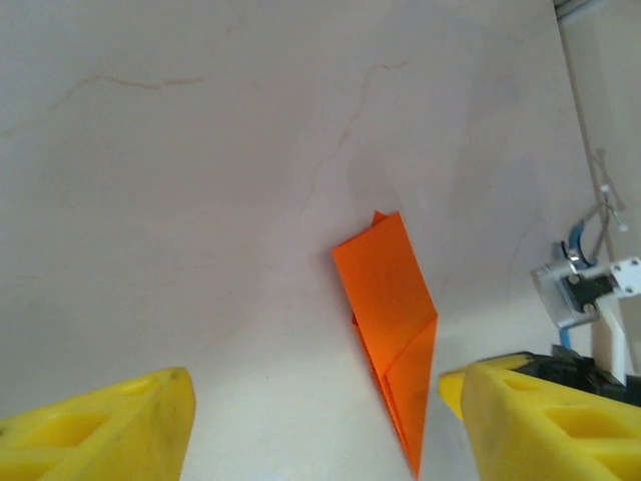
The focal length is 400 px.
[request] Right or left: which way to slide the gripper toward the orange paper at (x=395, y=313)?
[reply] Confirmed: right.
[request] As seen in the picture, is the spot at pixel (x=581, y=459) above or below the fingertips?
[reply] In the picture, the spot at pixel (x=581, y=459) is below the fingertips.
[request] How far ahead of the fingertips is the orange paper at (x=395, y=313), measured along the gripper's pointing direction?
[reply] Around 198 millimeters to go.
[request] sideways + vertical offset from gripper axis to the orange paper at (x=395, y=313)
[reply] It's 58 millimeters to the right and 123 millimeters down.
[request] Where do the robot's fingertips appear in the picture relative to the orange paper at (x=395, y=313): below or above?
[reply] The robot's fingertips appear below the orange paper at (x=395, y=313) in the picture.
